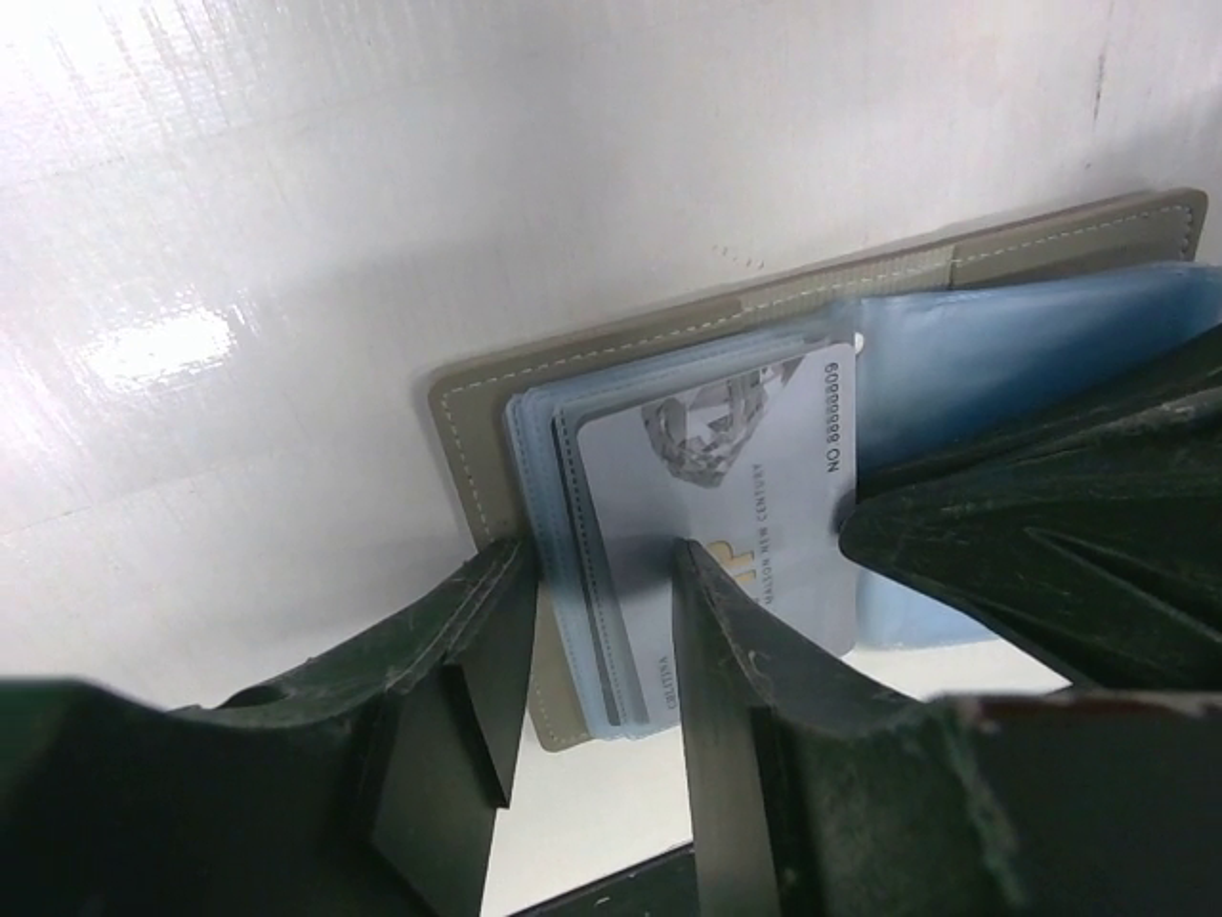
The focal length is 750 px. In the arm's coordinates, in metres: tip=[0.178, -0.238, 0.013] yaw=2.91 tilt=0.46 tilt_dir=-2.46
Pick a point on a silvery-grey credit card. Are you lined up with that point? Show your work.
Silvery-grey credit card: pixel (736, 480)
Going straight down, the gripper lands at: (596, 547)
Error right in the picture ≈ 0.028 m
Error up in the picture ≈ 0.014 m
Picture right, in the arm's axes = (cos(yaw), sin(yaw)) = (cos(2.91), sin(2.91)) = (-0.973, 0.230)
Picture up, in the arm's axes = (-sin(yaw), cos(yaw)) = (-0.230, -0.973)
Move = error right * picture right + error up * picture up = 0.028 * (-0.973, 0.230) + 0.014 * (-0.230, -0.973) = (-0.030, -0.007) m
Goal = tip + move = (0.178, -0.238) + (-0.030, -0.007) = (0.148, -0.245) m
Length of the move = sqrt((-0.030)^2 + (-0.007)^2) = 0.031 m
Lined up (within 0.02 m)? 0.031 >= 0.02, so no
